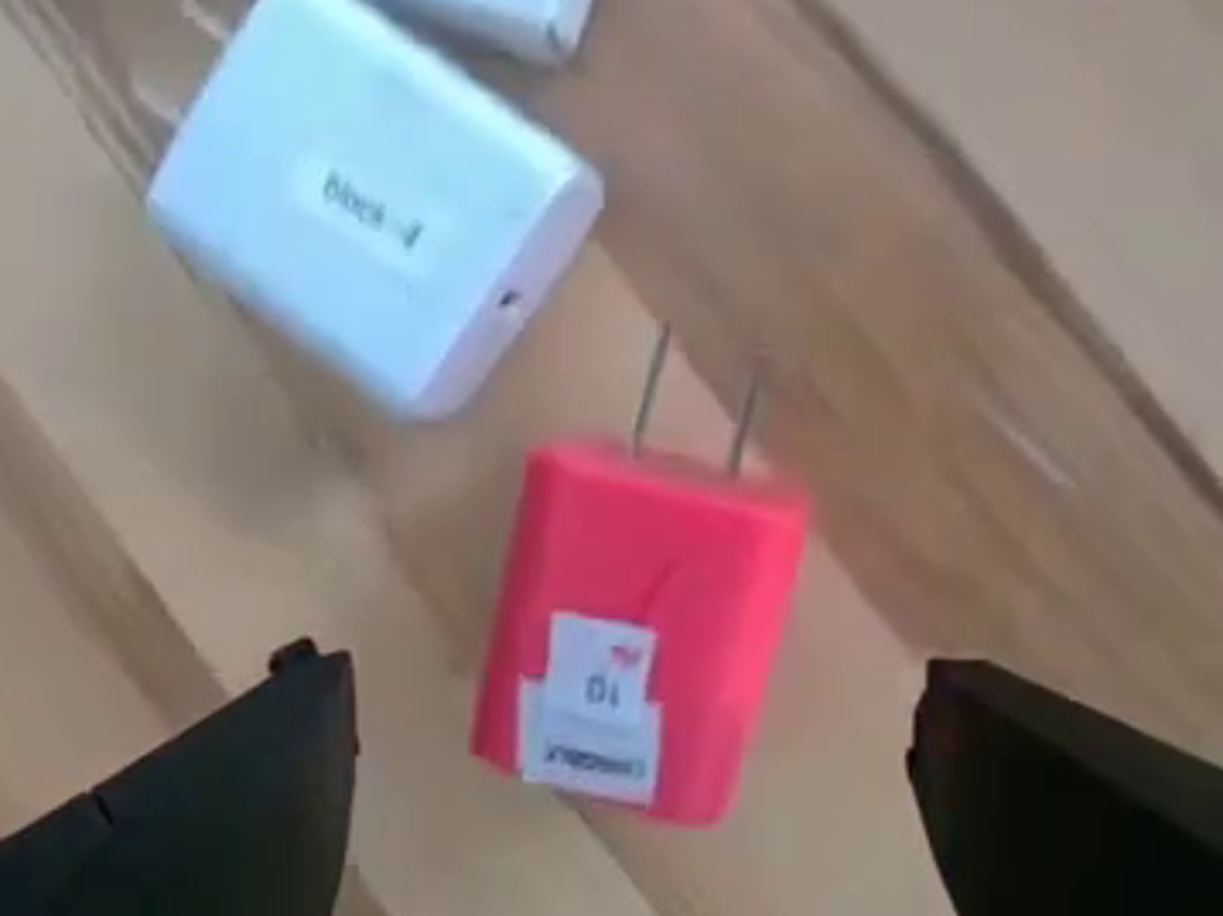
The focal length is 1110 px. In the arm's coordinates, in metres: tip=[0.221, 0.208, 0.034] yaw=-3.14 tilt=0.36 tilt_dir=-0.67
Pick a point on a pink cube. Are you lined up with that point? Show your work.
Pink cube: at (664, 634)
Where the gripper would land: (673, 649)
Error right in the image ≈ -0.001 m
Error up in the image ≈ 0.001 m
Image right, in the arm's axes = (cos(yaw), sin(yaw)) = (cos(-3.14), sin(-3.14)) = (-1.000, -0.002)
Image up, in the arm's axes = (-sin(yaw), cos(yaw)) = (0.002, -1.000)
Move = error right × image right + error up × image up = -0.001 × (-1.000, -0.002) + 0.001 × (0.002, -1.000) = (0.001, -0.001) m
New position = tip + move = (0.221, 0.208) + (0.001, -0.001) = (0.222, 0.207) m
Distance to move = √(0.001² + (-0.001)²) = 0.001 m
Lined up (within 0.02 m)? 0.001 < 0.02, so yes
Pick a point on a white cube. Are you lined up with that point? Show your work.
White cube: at (370, 189)
Where the gripper would land: (673, 649)
Error right in the image ≈ -0.037 m
Error up in the image ≈ 0.051 m
Image right, in the arm's axes = (cos(yaw), sin(yaw)) = (cos(-3.14), sin(-3.14)) = (-1.000, -0.002)
Image up, in the arm's axes = (-sin(yaw), cos(yaw)) = (0.002, -1.000)
Move = error right × image right + error up × image up = -0.037 × (-1.000, -0.002) + 0.051 × (0.002, -1.000) = (0.037, -0.051) m
New position = tip + move = (0.221, 0.208) + (0.037, -0.051) = (0.258, 0.157) m
Distance to move = √(0.037² + (-0.051)²) = 0.063 m
Lined up (within 0.02 m)? 0.063 ≥ 0.02, so no
